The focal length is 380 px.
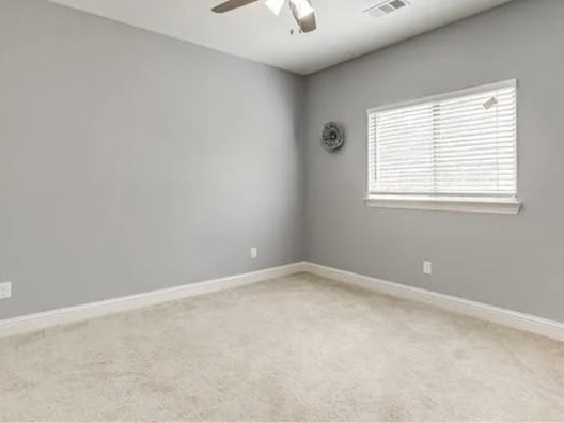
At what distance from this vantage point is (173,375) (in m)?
2.20

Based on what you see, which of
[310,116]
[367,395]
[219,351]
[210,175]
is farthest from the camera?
[310,116]

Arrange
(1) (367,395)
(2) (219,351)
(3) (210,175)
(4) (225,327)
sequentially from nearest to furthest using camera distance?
(1) (367,395)
(2) (219,351)
(4) (225,327)
(3) (210,175)

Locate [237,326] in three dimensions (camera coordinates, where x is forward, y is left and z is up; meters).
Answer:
(2.97, 0.35, -0.90)

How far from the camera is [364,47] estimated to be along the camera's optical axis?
3757 mm

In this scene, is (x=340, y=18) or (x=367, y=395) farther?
(x=340, y=18)

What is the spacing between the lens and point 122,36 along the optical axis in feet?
10.9

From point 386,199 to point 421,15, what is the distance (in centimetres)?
166

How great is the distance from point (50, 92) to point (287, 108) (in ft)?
8.14

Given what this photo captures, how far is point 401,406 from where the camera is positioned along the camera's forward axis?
1849mm

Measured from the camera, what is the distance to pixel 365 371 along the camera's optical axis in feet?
7.24

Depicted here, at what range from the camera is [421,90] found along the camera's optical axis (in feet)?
11.3

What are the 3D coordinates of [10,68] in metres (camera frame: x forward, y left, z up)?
(2.83, 1.99, 1.05)

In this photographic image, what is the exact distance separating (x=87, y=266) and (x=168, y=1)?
2.22 metres

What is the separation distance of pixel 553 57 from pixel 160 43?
10.6 feet

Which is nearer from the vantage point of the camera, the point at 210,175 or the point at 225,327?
the point at 225,327

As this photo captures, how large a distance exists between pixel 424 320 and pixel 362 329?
56cm

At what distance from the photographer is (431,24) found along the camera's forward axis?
321cm

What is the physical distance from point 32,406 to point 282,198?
316 cm

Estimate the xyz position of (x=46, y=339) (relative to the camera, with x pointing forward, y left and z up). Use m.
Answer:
(2.75, 1.69, -0.92)

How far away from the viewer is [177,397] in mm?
1966

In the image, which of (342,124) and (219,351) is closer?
(219,351)

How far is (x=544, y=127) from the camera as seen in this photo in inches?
104
